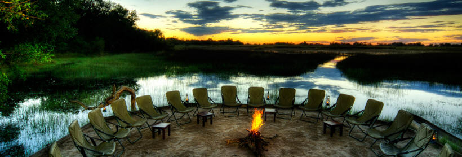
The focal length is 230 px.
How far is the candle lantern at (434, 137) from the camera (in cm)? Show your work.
Edges: (436, 130), (433, 142)
Physical size ≈ 26.7 cm
Apparent size = √((436 - 433)² + (142 - 130)²) = 12 px
Depth = focal length · physical size / apparent size = 230 · 26.7 / 12 = 511.8 cm
